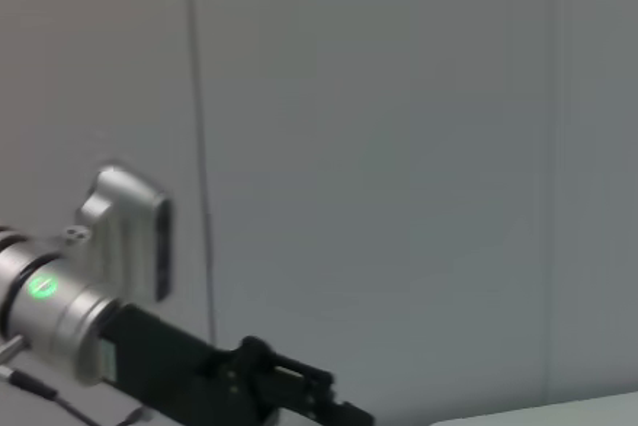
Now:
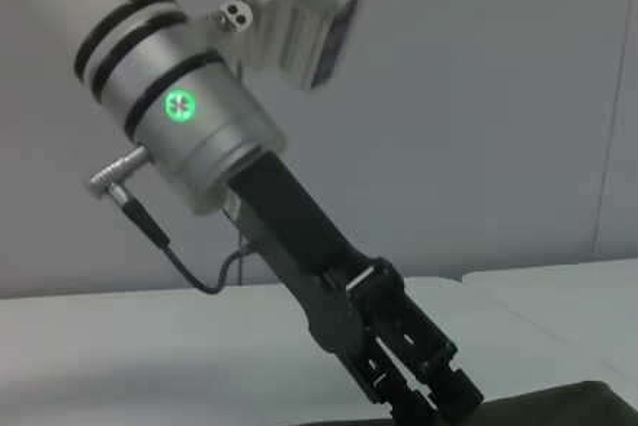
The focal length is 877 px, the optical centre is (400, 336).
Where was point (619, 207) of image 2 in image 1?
[566, 352]
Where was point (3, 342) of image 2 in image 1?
out of view
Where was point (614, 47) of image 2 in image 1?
[546, 214]
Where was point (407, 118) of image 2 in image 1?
[367, 287]
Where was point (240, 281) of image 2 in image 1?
out of view
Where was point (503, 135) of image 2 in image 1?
[454, 296]
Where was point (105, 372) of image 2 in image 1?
out of view
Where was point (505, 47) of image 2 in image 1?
[449, 220]
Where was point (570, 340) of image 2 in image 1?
out of view
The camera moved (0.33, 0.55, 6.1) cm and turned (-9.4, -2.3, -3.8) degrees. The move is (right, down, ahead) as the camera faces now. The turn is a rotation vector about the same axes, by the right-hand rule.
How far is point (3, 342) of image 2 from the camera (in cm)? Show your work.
In image 1: out of view, so can't triangulate
Estimated depth ≈ 62.5 cm
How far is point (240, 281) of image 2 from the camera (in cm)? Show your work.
In image 1: out of view, so can't triangulate
Estimated depth ≈ 80.1 cm
